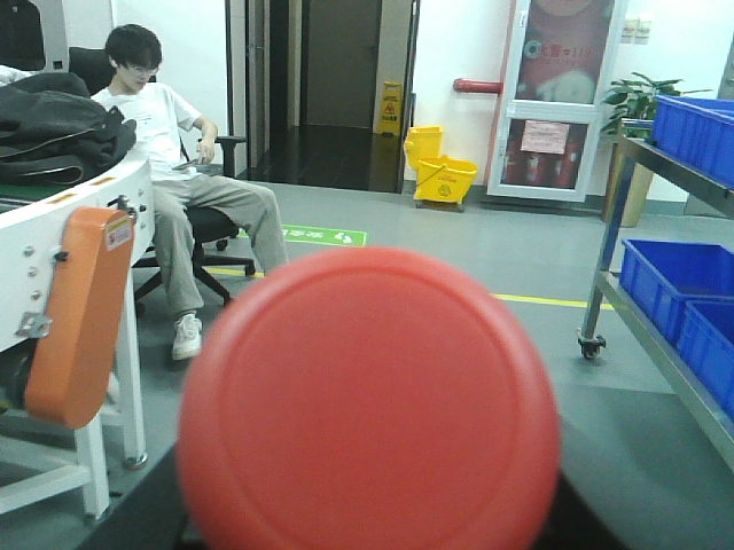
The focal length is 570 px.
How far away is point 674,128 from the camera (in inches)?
68.55

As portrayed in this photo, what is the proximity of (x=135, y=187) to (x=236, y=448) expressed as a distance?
147.7 centimetres

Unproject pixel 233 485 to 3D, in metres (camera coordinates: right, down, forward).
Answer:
(-0.015, 0.026, 0.064)

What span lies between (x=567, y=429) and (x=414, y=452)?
3.4 cm

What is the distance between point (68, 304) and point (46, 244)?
122 millimetres

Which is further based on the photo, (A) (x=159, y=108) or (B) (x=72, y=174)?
(A) (x=159, y=108)

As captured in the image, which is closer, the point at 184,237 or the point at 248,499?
the point at 248,499

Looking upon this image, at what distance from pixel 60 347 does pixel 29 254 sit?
185 mm

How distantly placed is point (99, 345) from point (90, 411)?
137 mm

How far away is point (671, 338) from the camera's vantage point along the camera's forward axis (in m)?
1.662

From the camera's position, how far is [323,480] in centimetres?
6.4

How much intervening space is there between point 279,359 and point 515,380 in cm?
2.9

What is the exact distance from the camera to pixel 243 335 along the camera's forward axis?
7.2cm

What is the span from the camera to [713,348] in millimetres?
1446

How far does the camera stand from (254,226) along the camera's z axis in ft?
7.932

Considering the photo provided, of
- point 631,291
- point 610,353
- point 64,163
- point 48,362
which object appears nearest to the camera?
point 48,362

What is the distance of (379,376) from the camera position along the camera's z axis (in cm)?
6.8

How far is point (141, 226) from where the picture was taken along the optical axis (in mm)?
1465

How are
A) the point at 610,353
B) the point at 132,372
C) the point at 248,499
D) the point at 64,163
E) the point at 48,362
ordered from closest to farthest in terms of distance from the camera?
the point at 248,499
the point at 48,362
the point at 64,163
the point at 132,372
the point at 610,353

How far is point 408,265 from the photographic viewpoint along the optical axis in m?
0.077

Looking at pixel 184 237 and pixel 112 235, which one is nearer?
pixel 112 235

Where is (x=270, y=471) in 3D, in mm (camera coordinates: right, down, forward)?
(-11, 24, 64)

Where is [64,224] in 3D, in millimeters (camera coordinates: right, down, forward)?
(-597, -66, 1137)
